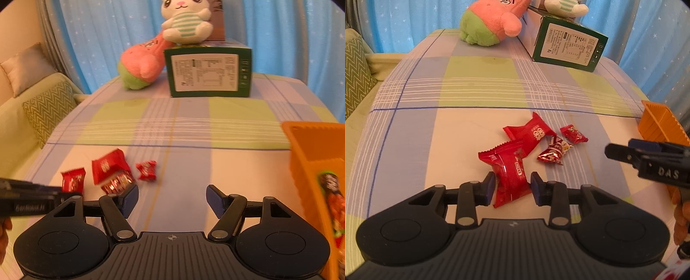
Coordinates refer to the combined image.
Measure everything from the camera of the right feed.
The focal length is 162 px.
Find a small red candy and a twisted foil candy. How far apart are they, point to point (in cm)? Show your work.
Small red candy: pixel (574, 134), depth: about 22.5 cm
Twisted foil candy: pixel (555, 152), depth: about 20.0 cm
Difference across the image: about 4.2 cm
Depth difference = 22.5 - 20.0 = 2.5 cm
Straight-line distance = sqrt(difference across the image^2 + depth difference^2) = sqrt(4.2^2 + 2.5^2) = 4.9 cm
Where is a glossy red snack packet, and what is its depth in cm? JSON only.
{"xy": [509, 172], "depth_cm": 14.5}
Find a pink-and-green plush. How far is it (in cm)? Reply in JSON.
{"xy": [489, 23], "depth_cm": 31.7}
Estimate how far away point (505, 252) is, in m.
0.044
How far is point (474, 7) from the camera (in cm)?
30.8
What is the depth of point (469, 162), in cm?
18.5
